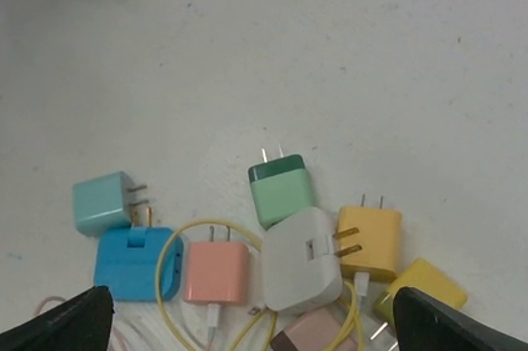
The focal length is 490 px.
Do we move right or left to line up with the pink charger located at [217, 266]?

left

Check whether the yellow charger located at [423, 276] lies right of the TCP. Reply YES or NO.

YES

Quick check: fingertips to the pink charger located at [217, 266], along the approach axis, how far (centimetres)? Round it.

12

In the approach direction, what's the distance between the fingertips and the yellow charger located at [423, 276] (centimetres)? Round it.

10

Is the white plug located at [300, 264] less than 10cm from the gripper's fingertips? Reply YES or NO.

NO

